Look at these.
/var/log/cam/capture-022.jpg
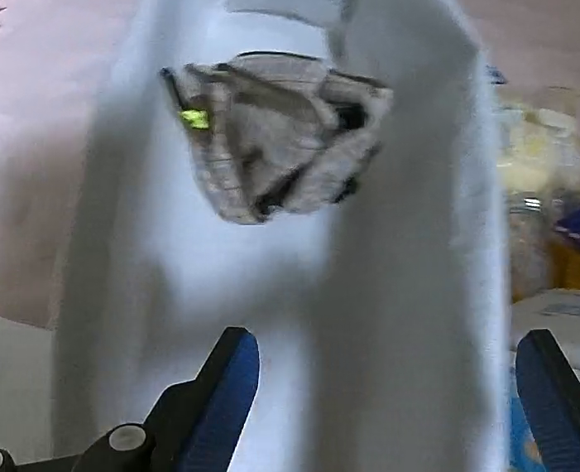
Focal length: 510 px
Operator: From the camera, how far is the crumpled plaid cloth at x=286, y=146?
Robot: 18.4 centimetres.
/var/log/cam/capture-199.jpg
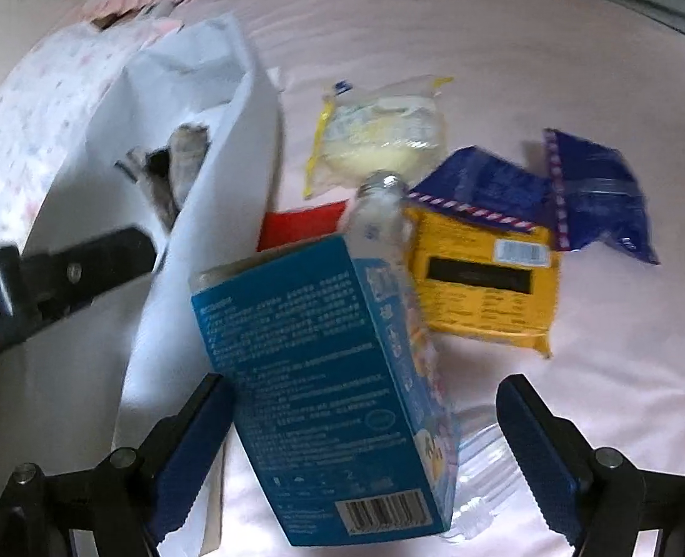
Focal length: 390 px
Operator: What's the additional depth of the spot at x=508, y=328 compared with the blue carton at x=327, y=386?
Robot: 6.7 centimetres.
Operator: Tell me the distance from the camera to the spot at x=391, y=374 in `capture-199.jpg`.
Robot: 9.2 centimetres.
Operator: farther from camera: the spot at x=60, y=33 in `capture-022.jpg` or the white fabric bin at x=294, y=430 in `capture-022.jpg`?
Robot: The spot at x=60, y=33 in `capture-022.jpg`.
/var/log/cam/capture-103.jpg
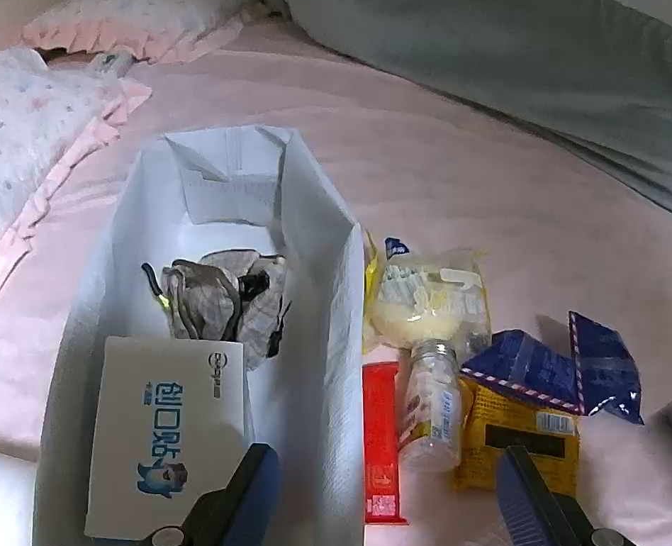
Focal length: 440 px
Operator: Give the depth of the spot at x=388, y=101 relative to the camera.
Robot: 52.3 centimetres.
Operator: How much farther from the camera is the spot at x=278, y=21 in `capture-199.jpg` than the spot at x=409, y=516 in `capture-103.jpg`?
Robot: 16.1 centimetres.
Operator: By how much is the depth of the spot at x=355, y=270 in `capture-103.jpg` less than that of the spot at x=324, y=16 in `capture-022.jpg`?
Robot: 7.1 centimetres.
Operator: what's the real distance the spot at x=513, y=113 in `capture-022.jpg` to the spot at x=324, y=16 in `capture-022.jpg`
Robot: 12.0 centimetres.
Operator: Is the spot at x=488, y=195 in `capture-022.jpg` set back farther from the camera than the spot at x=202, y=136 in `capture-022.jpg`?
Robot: No.
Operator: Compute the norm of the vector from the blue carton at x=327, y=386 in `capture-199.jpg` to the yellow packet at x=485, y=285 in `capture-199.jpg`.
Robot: 10.6 centimetres.
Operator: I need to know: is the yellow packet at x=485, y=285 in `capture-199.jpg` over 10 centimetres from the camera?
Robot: Yes.
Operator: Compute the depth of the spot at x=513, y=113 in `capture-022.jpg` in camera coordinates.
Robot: 24.5 centimetres.
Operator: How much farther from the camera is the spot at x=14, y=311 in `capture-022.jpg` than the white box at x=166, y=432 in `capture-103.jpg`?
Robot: 7.9 centimetres.
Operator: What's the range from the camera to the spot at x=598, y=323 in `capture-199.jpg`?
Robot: 17.2 centimetres.
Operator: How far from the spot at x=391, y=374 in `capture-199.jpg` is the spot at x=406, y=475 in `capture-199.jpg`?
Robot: 2.9 centimetres.
